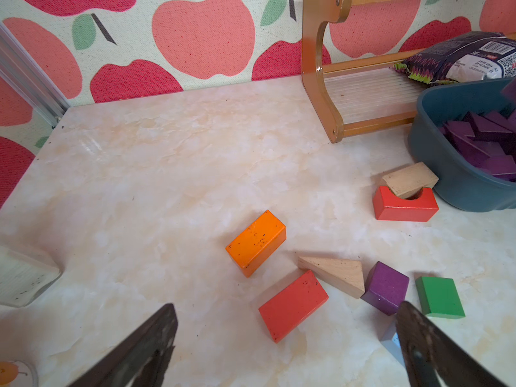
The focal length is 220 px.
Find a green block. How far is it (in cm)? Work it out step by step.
Position in the image: (440, 296)
Edge pixels: (420, 302), (457, 293)
Size in the image = sqrt((457 - 420)^2 + (302 - 293)^2) = 38 px
True size ≈ 3.3 cm
Distance from the camera = focal length * true size / size in the image = 220 * 3.3 / 38 = 19.1 cm
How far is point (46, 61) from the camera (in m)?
0.398
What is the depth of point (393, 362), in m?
0.183
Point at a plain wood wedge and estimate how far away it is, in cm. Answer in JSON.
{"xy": [336, 273], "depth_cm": 19.9}
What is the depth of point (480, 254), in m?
0.230
